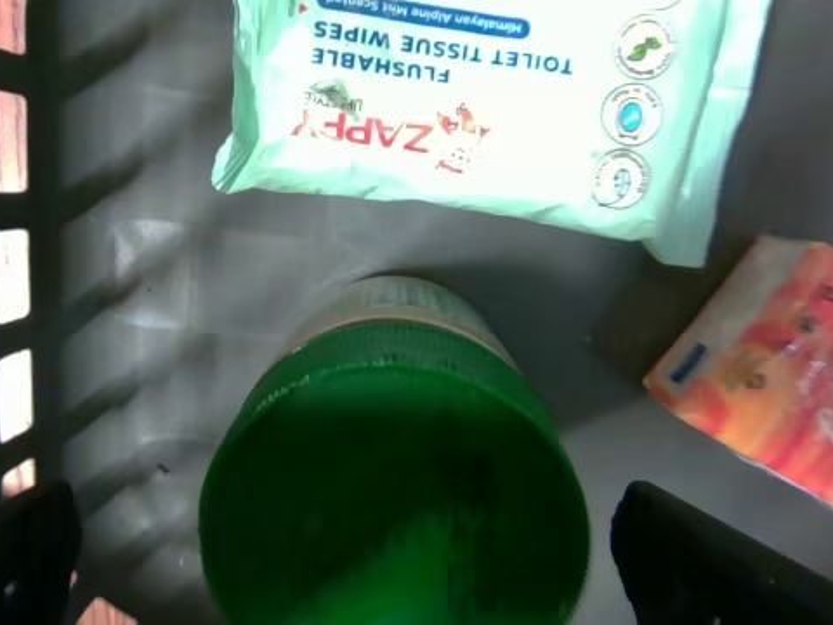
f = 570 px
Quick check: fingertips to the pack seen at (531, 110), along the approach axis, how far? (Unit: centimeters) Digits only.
7.0

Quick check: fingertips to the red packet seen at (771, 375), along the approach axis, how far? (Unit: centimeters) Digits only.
4.5

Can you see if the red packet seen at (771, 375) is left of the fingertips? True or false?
False.

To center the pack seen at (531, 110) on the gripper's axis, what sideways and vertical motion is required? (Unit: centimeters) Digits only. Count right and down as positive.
(4.6, -5.7)

